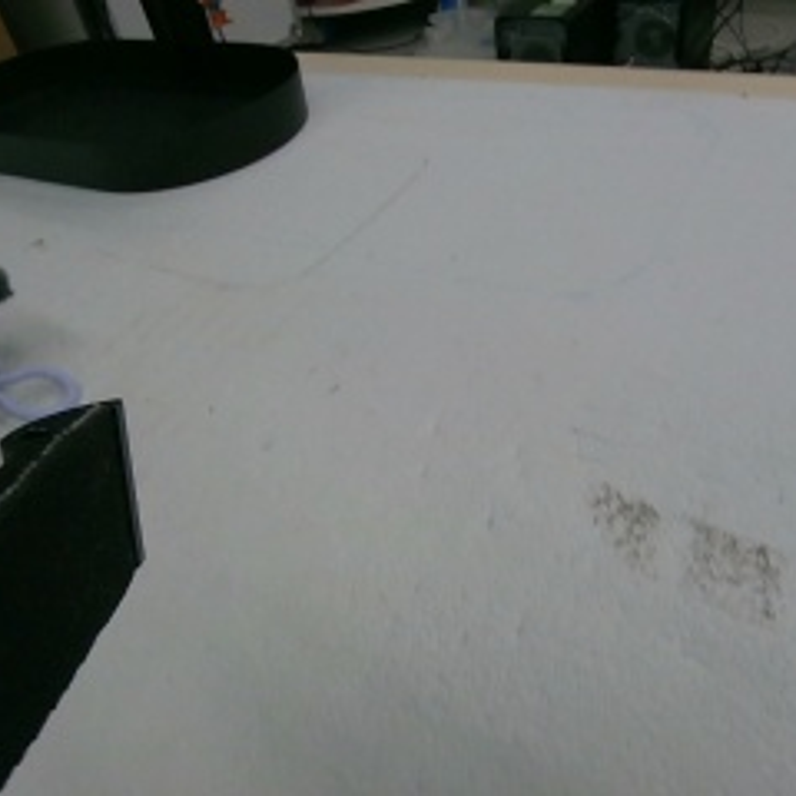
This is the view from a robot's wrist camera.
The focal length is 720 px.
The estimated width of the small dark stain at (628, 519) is 1.7cm.
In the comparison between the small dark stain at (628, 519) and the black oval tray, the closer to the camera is the small dark stain.
